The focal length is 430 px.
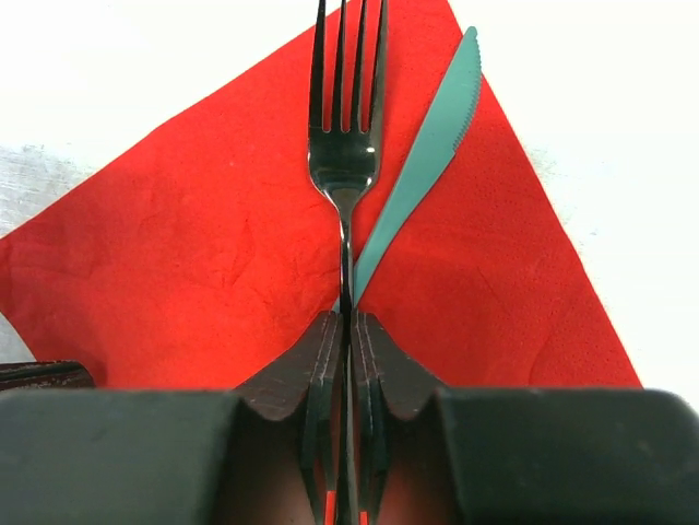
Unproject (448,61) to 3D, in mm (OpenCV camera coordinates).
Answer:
(32, -63, 136)

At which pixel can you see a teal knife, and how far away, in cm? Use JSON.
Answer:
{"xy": [421, 175], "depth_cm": 14.2}

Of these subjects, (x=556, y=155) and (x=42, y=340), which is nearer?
(x=556, y=155)

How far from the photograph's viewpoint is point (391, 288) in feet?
0.50

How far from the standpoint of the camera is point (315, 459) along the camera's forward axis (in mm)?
65

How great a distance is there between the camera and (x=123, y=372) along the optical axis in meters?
0.17

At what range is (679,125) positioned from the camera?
0.439 feet

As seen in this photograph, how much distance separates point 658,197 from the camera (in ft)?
0.46

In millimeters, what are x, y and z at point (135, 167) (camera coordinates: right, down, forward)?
(-76, -33, 153)

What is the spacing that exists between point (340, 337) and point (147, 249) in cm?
8.5

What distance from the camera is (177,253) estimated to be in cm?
15.8

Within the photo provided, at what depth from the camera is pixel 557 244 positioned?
5.66 inches

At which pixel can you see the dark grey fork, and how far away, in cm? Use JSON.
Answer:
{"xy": [346, 131], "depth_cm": 13.7}

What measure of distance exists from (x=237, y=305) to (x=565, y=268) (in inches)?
4.58

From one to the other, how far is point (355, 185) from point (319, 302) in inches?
1.75

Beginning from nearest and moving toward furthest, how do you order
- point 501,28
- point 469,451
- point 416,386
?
point 469,451, point 416,386, point 501,28

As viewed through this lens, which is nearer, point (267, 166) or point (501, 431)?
point (501, 431)

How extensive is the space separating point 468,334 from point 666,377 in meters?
0.07

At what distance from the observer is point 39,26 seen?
0.483 ft
